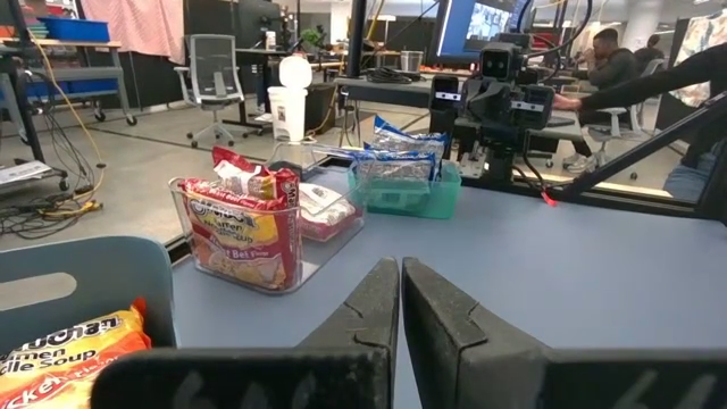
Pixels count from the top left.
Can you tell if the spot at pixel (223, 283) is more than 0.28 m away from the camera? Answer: yes
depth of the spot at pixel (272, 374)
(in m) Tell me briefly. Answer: 0.04 m, roughly.
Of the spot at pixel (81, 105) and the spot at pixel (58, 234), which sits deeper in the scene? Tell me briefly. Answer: The spot at pixel (81, 105) is the more distant one.
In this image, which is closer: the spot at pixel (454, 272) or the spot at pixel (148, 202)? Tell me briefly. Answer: Looks like the spot at pixel (454, 272).
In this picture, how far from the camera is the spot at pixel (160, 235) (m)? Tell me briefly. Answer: About 2.16 m.
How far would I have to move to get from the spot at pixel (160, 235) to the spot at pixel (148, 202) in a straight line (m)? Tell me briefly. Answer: Roughly 0.53 m.
